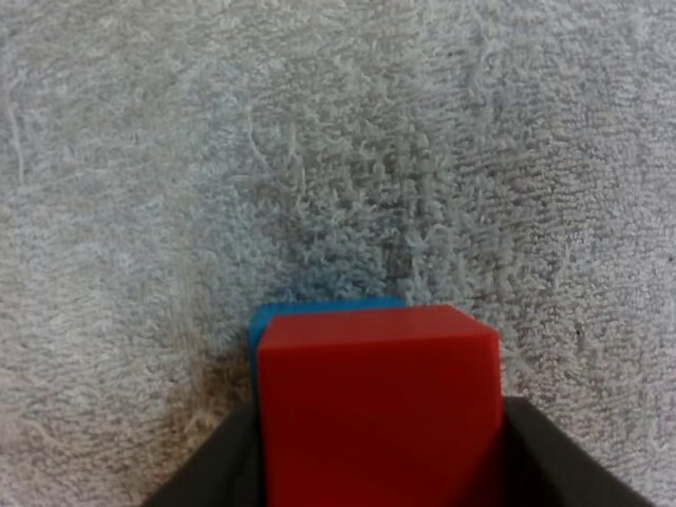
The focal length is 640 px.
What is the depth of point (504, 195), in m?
0.18
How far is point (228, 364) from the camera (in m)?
0.17
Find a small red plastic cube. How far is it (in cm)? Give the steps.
Location: (381, 400)
Edges: (261, 413), (500, 404)
Apparent size = √((500 - 261)² + (413 - 404)²) = 239 px
Actual size ≈ 3.6 cm
Depth = focal length × actual size / apparent size = 640 × 3.6 / 239 = 9.6 cm
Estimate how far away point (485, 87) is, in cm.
17.7
